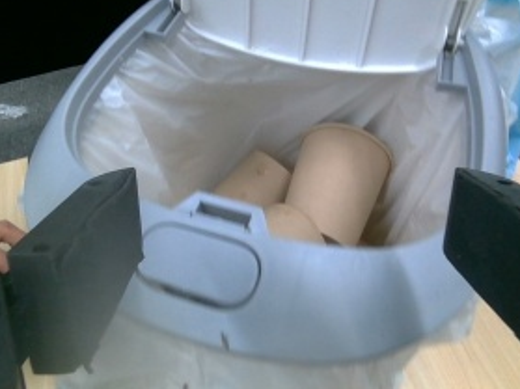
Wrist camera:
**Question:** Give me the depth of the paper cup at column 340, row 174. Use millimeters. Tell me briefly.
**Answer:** Measured from the camera, the paper cup at column 340, row 174 is 277 millimeters away.

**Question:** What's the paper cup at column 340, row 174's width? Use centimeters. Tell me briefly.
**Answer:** The paper cup at column 340, row 174 is roughly 6.0 centimeters across.

